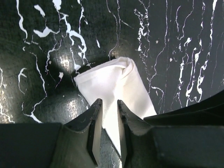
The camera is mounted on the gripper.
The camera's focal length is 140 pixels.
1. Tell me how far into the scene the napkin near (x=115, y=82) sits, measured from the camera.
163 millimeters
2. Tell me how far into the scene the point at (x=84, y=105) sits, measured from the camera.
182 millimeters
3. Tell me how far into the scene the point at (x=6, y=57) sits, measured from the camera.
130 millimeters
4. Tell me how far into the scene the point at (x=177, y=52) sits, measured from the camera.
247 millimeters
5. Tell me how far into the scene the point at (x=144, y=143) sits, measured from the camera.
45 millimeters
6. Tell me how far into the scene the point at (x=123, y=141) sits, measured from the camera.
85 millimeters
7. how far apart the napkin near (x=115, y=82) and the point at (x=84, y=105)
55 millimeters
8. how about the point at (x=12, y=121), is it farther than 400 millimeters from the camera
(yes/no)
No
